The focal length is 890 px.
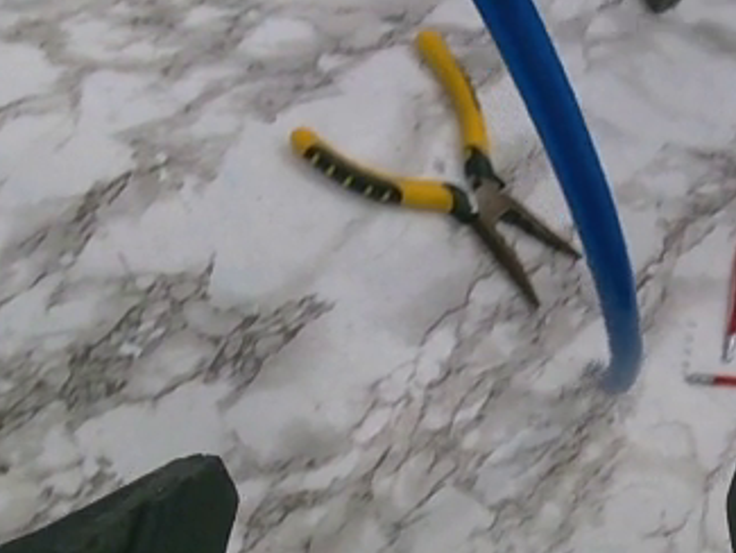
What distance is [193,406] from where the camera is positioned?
0.394m

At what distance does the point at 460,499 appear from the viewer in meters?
0.407

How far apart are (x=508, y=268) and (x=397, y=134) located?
0.302ft

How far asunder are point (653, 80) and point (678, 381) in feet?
0.664

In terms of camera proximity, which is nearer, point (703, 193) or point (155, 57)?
point (155, 57)

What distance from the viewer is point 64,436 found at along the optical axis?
376mm

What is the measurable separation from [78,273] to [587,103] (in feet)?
0.989

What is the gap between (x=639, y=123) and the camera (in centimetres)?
53.7

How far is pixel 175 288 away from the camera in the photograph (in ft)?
1.360

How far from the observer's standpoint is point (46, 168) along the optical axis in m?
0.422

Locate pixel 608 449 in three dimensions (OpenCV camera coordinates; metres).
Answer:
(0.122, 0.089, 0.439)

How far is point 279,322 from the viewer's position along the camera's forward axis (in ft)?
1.380

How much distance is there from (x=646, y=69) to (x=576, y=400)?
0.774 feet

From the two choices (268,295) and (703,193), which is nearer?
(268,295)

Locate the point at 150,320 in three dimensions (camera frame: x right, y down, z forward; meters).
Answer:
(-0.093, 0.020, 0.405)

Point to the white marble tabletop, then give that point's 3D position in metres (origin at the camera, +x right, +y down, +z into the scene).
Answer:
(12, 268), at (-0.146, -0.002, 0.399)

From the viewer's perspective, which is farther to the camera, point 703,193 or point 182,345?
point 703,193

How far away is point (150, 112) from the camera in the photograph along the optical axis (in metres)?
0.448
